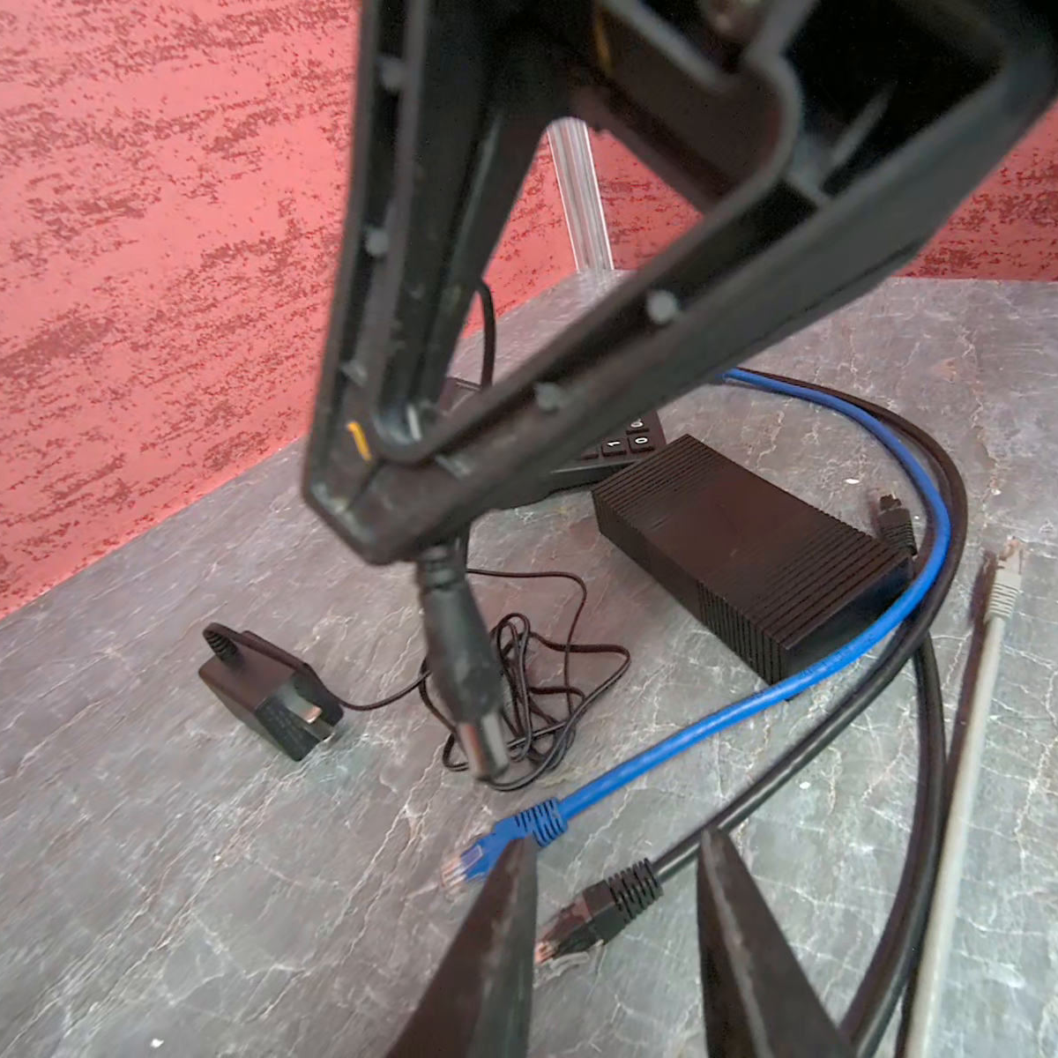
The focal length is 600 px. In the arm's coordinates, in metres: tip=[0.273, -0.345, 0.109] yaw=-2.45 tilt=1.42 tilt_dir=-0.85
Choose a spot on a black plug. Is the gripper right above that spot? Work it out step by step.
Black plug: at (582, 924)
Going straight down, the gripper lands: below the image
Error right in the image ≈ -0.027 m
Error up in the image ≈ 0.032 m
Image right, in the arm's axes = (cos(yaw), sin(yaw)) = (cos(-2.45), sin(-2.45)) = (-0.770, -0.638)
Image up, in the arm's axes = (-sin(yaw), cos(yaw)) = (0.638, -0.770)
Move = error right × image right + error up × image up = -0.027 × (-0.770, -0.638) + 0.032 × (0.638, -0.770) = (0.041, -0.007) m
Goal = tip + move = (0.273, -0.345) + (0.041, -0.007) = (0.314, -0.352) m
Length of the move = √(0.041² + (-0.007)²) = 0.042 m
Lined up (within 0.02 m)? 0.042 ≥ 0.02, so no
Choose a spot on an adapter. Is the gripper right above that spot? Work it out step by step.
Adapter: at (267, 690)
Going straight down, the gripper lands: below the image
Error right in the image ≈ -0.154 m
Error up in the image ≈ 0.113 m
Image right, in the arm's axes = (cos(yaw), sin(yaw)) = (cos(-2.45), sin(-2.45)) = (-0.770, -0.638)
Image up, in the arm's axes = (-sin(yaw), cos(yaw)) = (0.638, -0.770)
Move = error right × image right + error up × image up = -0.154 × (-0.770, -0.638) + 0.113 × (0.638, -0.770) = (0.191, 0.011) m
Goal = tip + move = (0.273, -0.345) + (0.191, 0.011) = (0.464, -0.334) m
Length of the move = √(0.191² + 0.011²) = 0.191 m
Lined up (within 0.02 m)? 0.191 ≥ 0.02, so no
